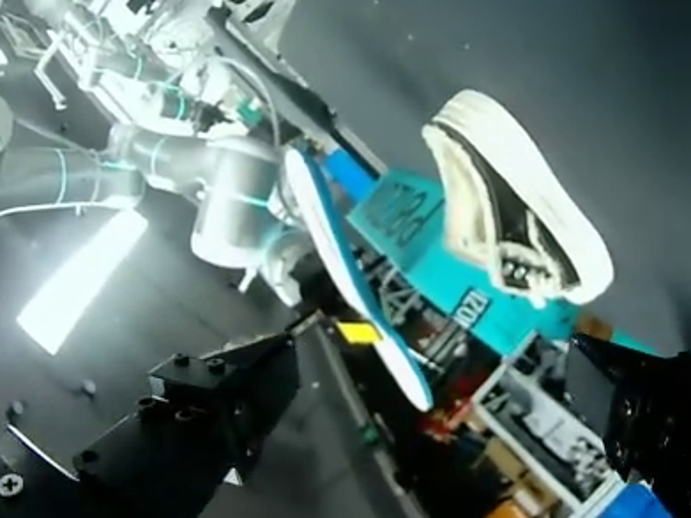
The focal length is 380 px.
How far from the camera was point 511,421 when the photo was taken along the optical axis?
2.199 meters

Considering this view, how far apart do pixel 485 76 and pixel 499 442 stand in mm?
2535

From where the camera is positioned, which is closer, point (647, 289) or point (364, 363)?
point (647, 289)

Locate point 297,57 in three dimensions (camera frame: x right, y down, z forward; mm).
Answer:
(-105, -366, 622)

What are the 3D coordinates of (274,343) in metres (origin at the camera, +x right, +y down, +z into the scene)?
(-0.021, 0.024, 0.104)

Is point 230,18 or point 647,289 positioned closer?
point 647,289

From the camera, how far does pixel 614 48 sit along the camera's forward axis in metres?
0.115

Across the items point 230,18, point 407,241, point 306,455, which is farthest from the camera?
point 306,455

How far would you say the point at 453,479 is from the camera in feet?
7.612

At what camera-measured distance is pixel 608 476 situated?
4.679ft

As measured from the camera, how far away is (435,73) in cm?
28.4

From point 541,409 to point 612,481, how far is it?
2.481 feet

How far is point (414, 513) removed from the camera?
2468mm

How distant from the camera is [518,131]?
9.81 inches

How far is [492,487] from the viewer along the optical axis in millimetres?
2008

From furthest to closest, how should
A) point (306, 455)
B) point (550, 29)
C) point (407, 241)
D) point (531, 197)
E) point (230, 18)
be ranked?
point (306, 455) > point (230, 18) > point (407, 241) > point (531, 197) > point (550, 29)

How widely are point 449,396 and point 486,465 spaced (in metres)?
0.670

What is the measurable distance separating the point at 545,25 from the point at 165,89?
1.509 m

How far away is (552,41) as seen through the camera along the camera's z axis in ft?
0.478

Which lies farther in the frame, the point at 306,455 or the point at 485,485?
the point at 306,455

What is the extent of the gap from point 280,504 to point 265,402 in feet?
11.294

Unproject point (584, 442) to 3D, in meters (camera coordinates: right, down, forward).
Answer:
(1.309, 1.155, 1.685)

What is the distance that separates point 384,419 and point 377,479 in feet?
2.895
